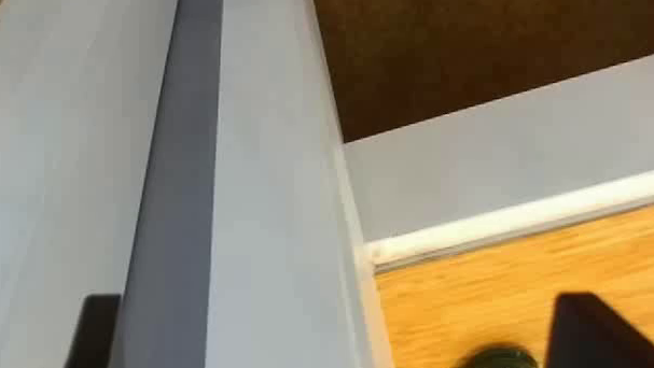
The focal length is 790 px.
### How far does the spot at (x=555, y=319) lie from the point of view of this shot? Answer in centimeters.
16.8

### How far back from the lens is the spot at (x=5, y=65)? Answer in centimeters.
48.5

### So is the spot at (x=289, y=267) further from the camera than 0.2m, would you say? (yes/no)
Yes

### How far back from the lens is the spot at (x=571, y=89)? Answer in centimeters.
61.2

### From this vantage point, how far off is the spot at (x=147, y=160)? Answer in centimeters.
46.3

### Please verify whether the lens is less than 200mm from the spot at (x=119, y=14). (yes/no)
No

